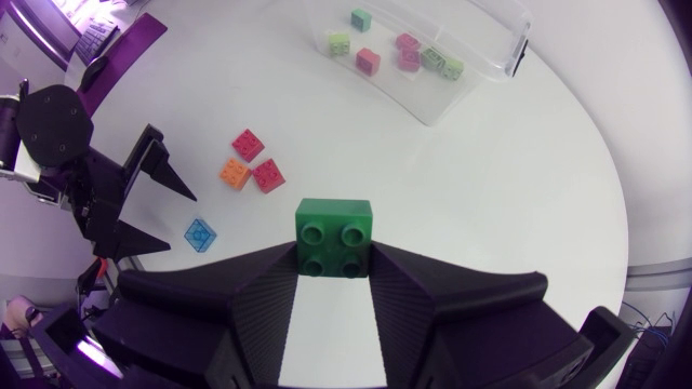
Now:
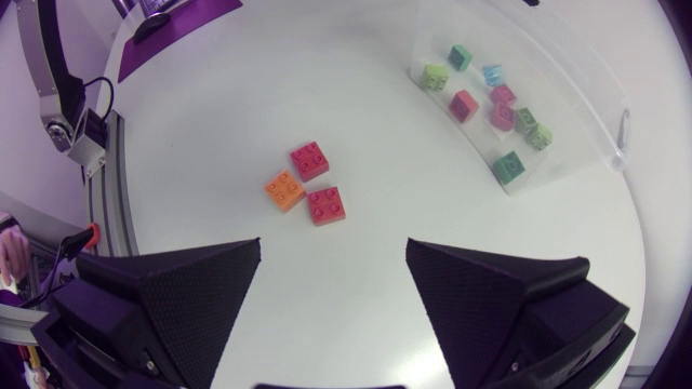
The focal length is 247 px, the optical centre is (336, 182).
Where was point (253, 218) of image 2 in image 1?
[217, 203]
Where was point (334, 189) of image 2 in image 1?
[270, 161]
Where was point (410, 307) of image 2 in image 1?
hidden
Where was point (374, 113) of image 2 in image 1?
[293, 91]
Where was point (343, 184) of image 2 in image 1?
[278, 156]
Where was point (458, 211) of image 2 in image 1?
[381, 151]
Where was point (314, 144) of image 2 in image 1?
[247, 131]
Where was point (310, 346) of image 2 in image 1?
hidden
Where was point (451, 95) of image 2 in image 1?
[355, 56]
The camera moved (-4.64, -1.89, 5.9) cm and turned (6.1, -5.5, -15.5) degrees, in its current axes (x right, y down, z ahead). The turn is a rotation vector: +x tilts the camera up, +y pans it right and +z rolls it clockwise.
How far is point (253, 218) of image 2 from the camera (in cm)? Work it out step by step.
Match in image 1: (217, 203)
Lens distortion: too large to triangulate
Depth ≈ 25.8 cm
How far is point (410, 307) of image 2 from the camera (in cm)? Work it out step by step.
Match in image 1: hidden, so can't triangulate
Depth ≈ 22.2 cm
